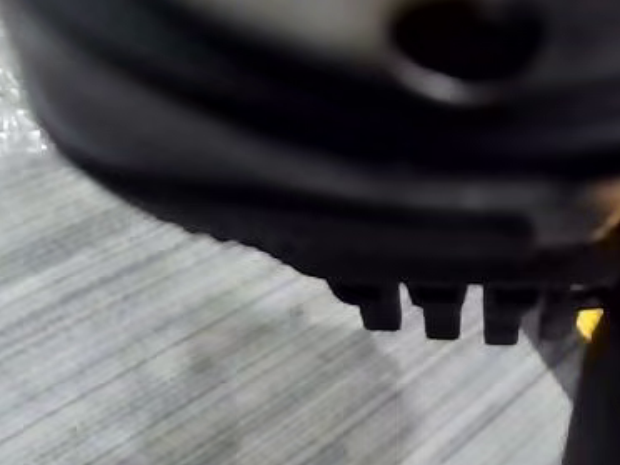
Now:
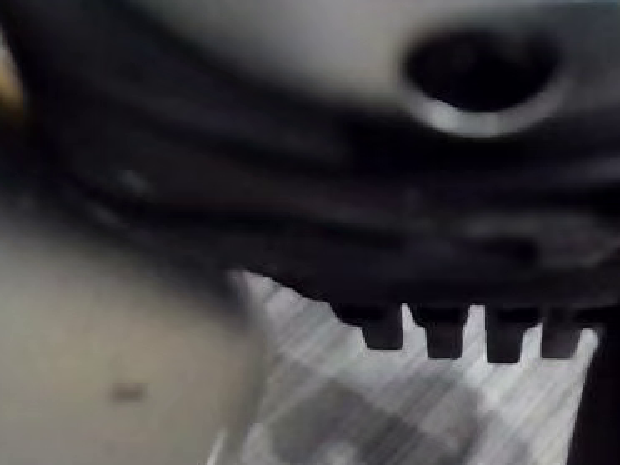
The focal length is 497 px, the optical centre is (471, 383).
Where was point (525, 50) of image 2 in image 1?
on the gripper
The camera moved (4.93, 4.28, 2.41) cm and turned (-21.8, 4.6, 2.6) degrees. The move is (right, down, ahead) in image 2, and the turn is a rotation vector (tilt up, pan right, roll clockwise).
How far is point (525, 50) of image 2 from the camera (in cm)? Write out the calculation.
Match in image 1: it moves with the camera, so can't triangulate
Depth by eye ≈ 4.2 cm
